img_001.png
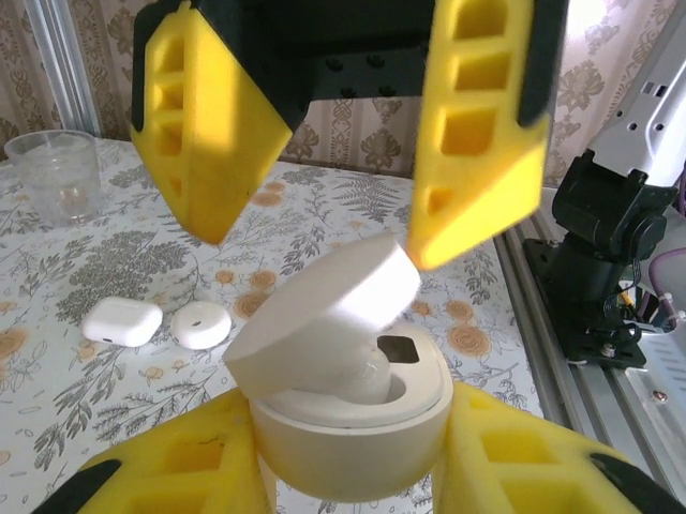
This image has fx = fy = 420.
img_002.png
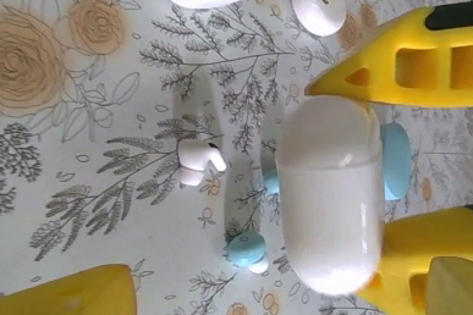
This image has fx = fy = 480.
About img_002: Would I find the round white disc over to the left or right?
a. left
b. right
b
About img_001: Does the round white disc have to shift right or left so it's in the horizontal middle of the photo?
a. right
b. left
a
